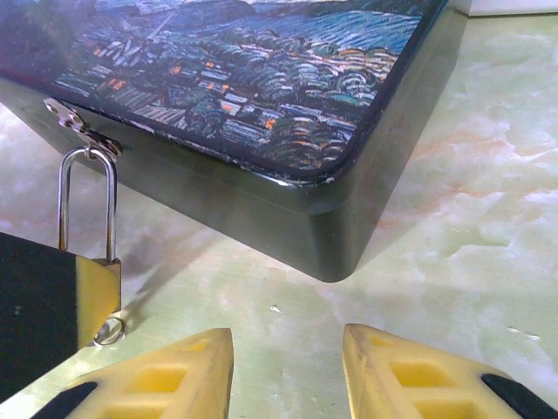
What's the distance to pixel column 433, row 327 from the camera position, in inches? around 5.6 in
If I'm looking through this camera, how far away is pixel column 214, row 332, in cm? around 8.6 cm
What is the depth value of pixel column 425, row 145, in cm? around 18.7 cm
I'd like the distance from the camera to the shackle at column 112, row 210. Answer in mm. around 163 mm
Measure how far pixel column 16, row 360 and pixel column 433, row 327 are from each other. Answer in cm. around 15.2 cm
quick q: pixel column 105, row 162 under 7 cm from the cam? no
